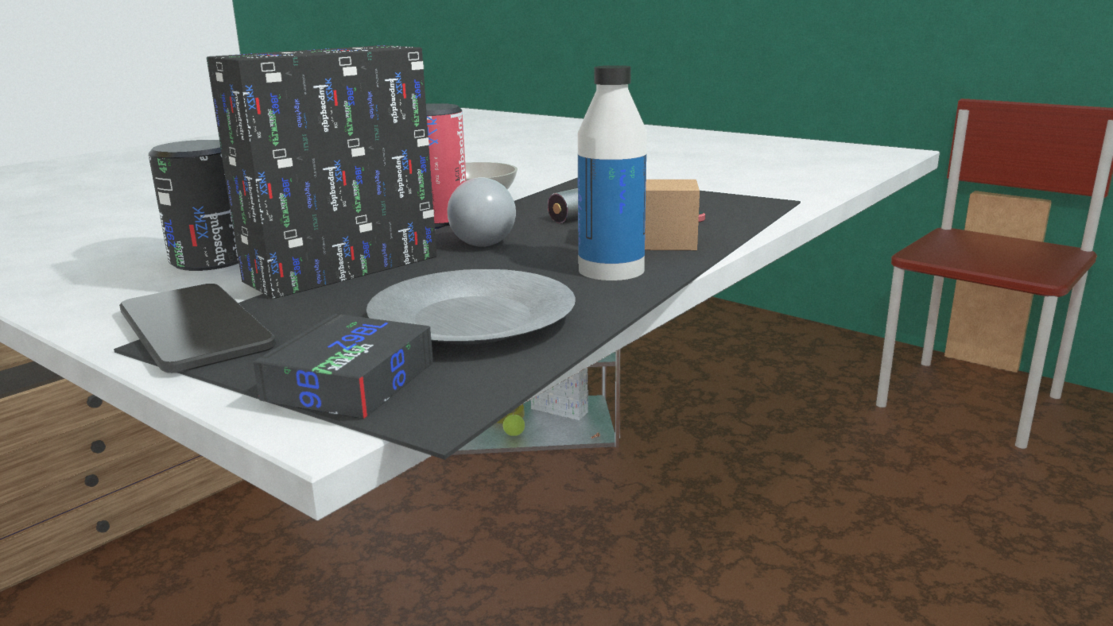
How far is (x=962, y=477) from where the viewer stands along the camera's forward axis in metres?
2.138

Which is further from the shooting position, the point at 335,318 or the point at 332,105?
the point at 332,105

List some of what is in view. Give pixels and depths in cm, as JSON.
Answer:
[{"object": "box", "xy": [324, 163], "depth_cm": 69.7}, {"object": "bottle", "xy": [611, 180], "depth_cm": 69.6}]

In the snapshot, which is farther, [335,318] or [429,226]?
[429,226]

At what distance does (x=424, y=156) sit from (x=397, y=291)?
0.157 metres

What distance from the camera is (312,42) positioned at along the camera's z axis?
4711mm

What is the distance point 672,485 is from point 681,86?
5.671 ft

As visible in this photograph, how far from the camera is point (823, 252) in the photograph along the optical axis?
3051mm

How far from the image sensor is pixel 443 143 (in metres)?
0.872

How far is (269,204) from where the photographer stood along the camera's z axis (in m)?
0.673

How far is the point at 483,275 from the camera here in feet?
2.303

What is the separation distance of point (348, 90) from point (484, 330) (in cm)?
24.3

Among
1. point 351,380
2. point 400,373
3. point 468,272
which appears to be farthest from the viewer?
point 468,272

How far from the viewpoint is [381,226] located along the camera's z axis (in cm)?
74.9

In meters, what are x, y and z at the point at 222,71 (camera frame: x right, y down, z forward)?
(-0.258, -0.187, 0.654)

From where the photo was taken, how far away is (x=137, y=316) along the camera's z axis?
2.102 ft

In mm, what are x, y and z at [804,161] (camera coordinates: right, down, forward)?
(359, -219, 1219)

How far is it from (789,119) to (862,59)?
1.056ft
